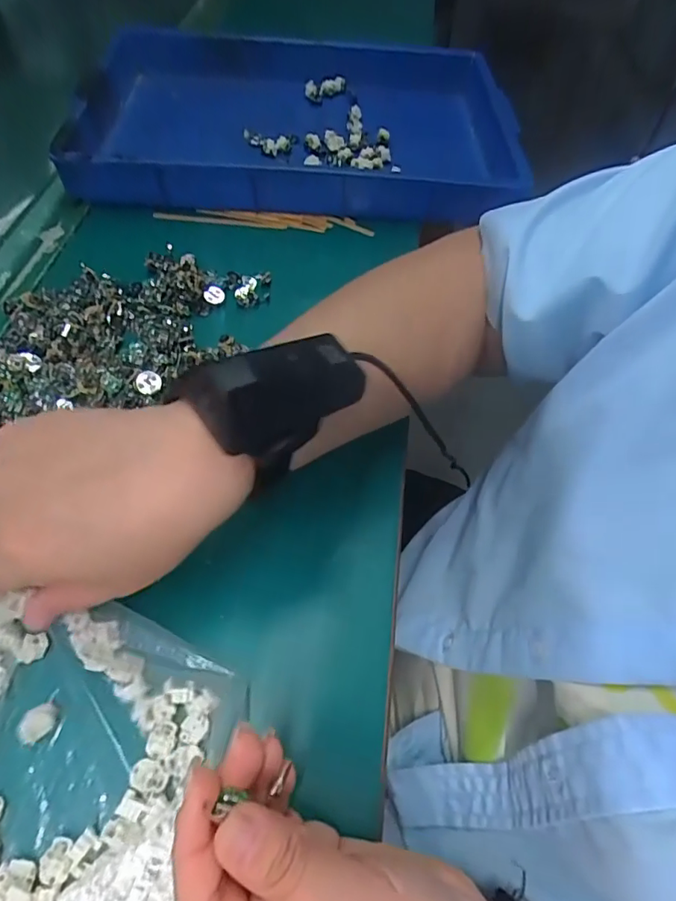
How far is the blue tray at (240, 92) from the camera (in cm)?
53.3
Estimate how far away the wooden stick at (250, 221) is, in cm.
47.5
